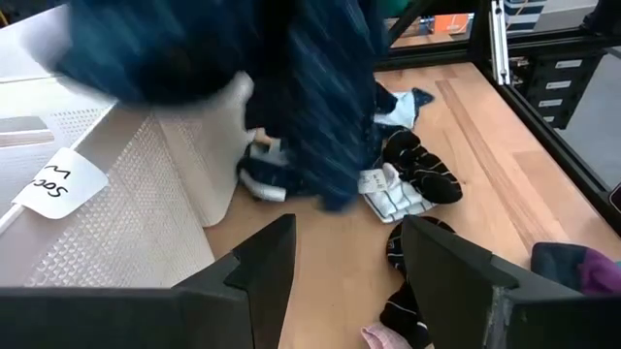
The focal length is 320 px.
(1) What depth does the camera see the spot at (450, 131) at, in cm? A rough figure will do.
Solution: Somewhere near 54 centimetres.
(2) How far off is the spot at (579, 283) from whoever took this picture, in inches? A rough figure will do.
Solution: About 11 inches.
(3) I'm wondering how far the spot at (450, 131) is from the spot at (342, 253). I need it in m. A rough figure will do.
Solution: Close to 0.32 metres.
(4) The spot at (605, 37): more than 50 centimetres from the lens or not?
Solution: yes
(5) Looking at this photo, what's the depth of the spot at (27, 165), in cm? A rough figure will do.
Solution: Looks like 33 centimetres.
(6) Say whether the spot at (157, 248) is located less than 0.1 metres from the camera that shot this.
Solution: no
